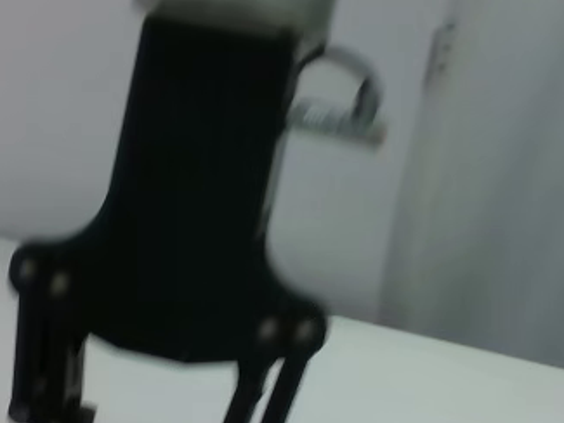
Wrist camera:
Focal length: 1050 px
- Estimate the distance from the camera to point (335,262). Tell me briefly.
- Depth: 84.1 cm.
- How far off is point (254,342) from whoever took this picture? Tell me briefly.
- Somewhere near 26.5 cm.
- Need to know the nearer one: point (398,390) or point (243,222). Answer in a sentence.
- Point (243,222) is nearer.
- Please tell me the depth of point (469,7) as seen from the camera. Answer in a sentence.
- The camera is 79.3 cm from point (469,7).
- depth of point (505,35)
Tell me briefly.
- Around 79.9 cm.
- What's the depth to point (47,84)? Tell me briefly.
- Estimated at 81.0 cm.
